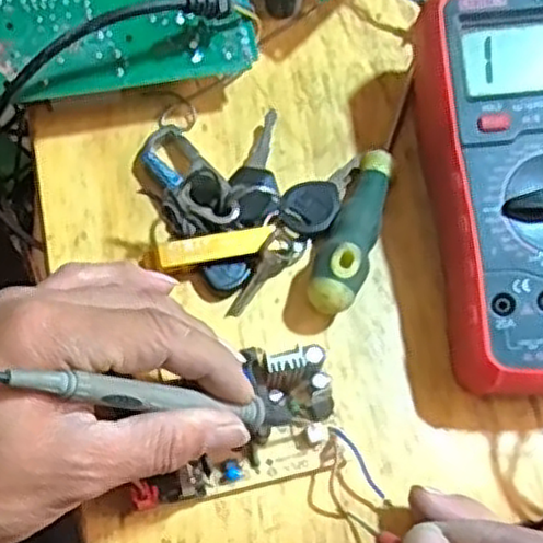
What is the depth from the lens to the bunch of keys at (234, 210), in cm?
37.9
